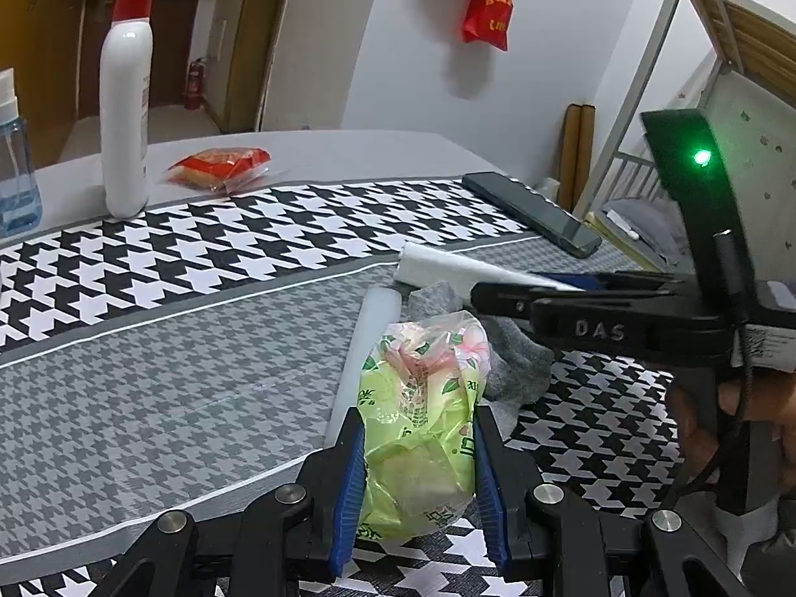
is the green floral packet at (422, 428) thinner than 20 mm across
Return a boolean. false
Which one is deeper in the image, the houndstooth cloth at (221, 253) or the green floral packet at (422, 428)? the houndstooth cloth
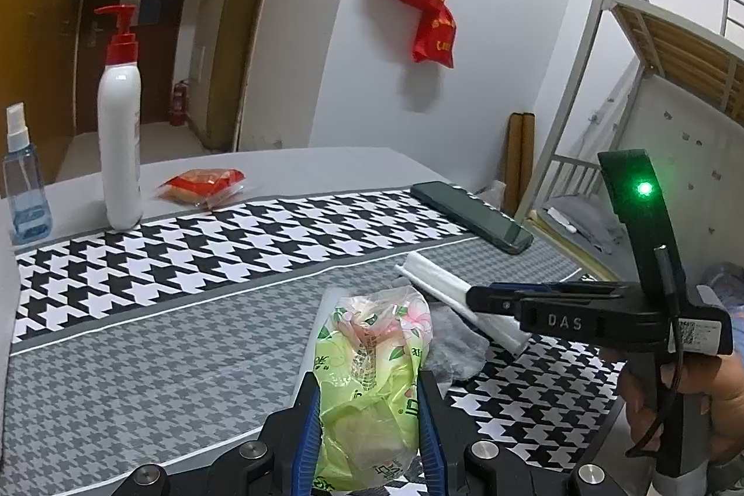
is the green flowered tissue pack at (369, 385) thinner than 15 mm across
Return a boolean. false
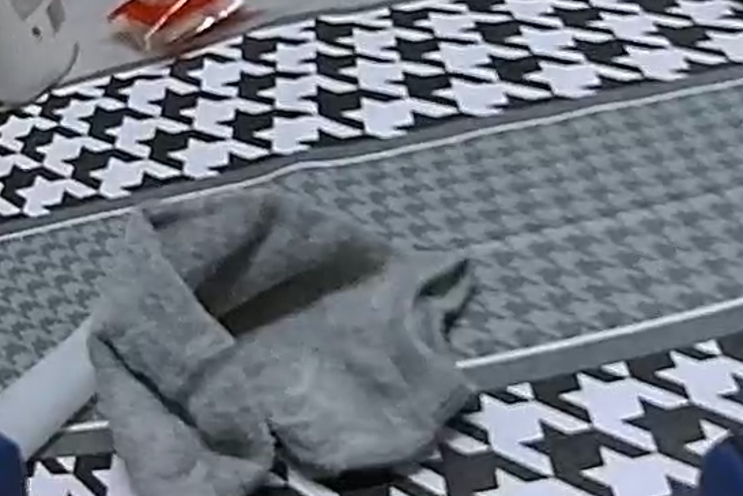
is the sock at (278, 363) thinner than 160 mm across
Return a boolean. true
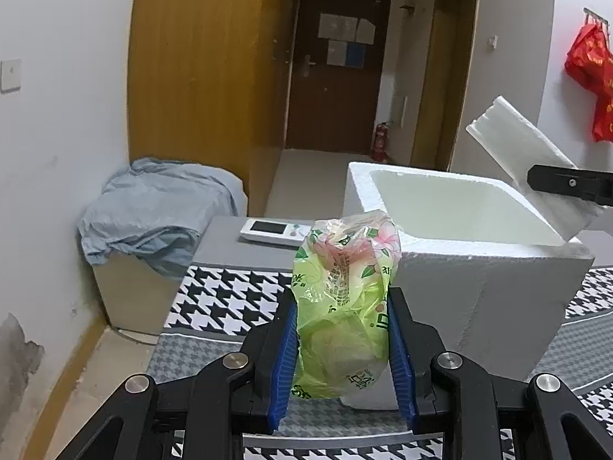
is the green plastic bag at (343, 300) thinner than 50 mm across
Return a boolean. true
